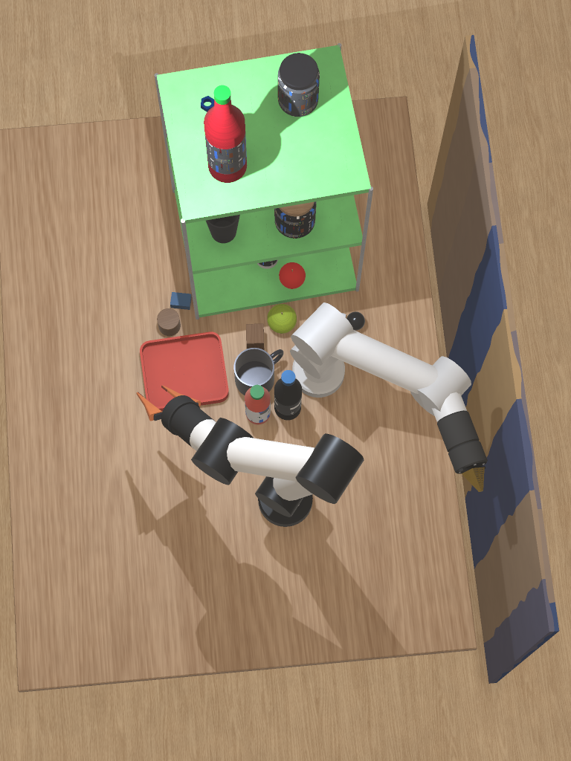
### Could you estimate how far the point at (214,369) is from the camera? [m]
3.53 m

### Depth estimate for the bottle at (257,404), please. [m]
3.38 m

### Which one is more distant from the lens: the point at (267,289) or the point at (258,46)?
the point at (258,46)

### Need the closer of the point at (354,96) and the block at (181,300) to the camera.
the block at (181,300)

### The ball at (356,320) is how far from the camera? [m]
3.53 m

